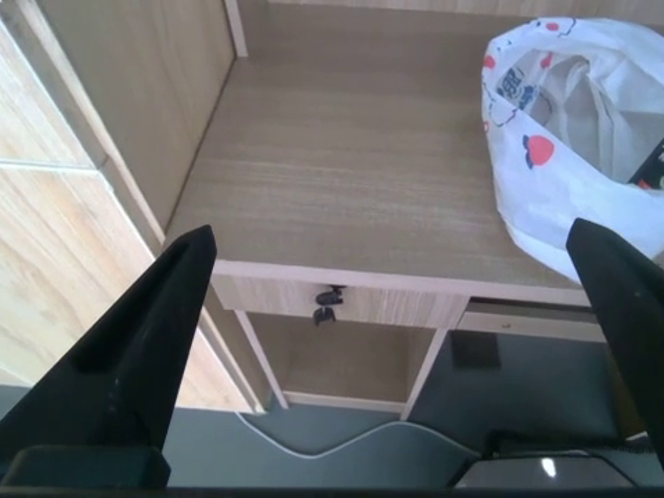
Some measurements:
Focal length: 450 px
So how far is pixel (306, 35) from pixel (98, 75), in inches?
Around 15.4 in.
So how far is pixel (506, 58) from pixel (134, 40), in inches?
Around 15.0 in.
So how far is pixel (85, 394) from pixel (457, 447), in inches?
Around 41.7 in.
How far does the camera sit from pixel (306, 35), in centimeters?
Around 65.8 cm.
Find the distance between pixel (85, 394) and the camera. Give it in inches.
Around 3.0 in.
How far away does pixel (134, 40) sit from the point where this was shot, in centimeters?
Around 38.4 cm.
